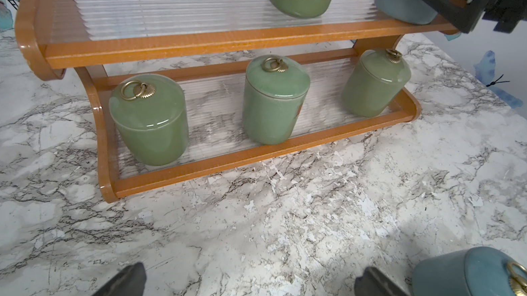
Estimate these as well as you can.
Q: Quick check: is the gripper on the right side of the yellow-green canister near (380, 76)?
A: no
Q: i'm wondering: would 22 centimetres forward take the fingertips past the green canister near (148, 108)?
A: yes
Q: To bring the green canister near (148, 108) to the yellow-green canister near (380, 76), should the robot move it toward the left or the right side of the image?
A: right
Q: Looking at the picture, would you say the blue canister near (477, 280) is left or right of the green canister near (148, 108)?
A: right
